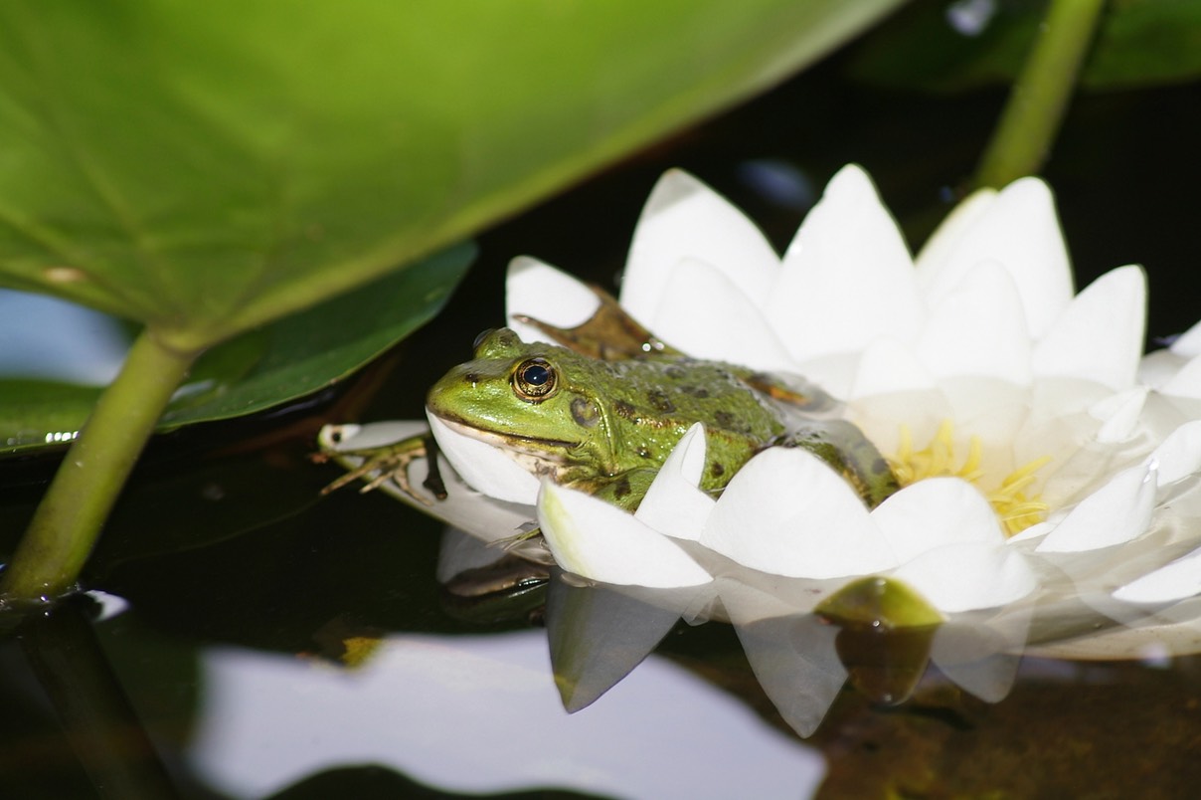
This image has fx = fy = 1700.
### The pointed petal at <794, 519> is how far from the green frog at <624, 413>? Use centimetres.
5.0 cm.

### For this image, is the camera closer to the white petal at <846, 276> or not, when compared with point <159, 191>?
No.

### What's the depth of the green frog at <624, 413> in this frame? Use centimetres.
24.4 cm.

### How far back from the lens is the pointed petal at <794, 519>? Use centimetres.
19.9 cm.

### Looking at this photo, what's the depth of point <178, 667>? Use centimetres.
20.4 cm.

